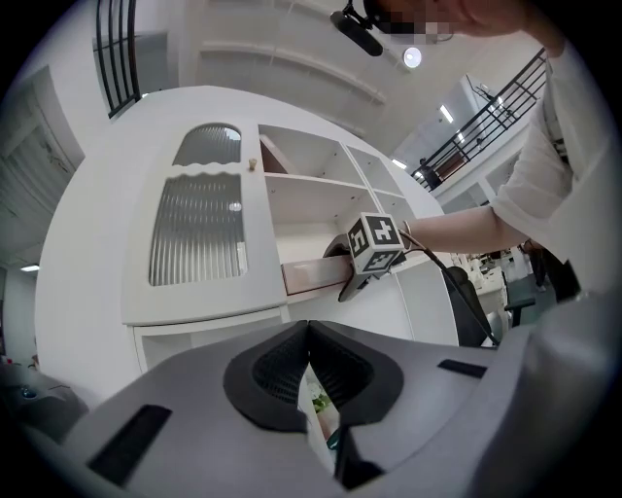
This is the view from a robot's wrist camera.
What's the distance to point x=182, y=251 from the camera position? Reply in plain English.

Somewhere near 202 mm.

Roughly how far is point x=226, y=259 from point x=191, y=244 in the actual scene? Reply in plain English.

It comes to 70 mm.

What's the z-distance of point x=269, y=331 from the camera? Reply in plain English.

About 88 mm.

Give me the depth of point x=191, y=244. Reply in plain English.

It's 213 mm away.

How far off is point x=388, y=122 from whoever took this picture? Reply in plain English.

Close to 3308 mm.

